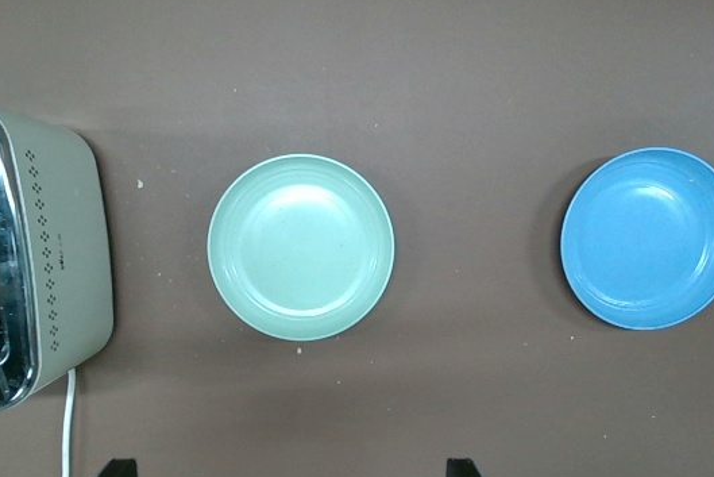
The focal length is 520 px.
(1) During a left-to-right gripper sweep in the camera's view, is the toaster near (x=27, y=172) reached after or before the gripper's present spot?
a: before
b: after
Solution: a
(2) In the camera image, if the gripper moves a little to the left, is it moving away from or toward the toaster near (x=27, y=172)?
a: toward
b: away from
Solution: a
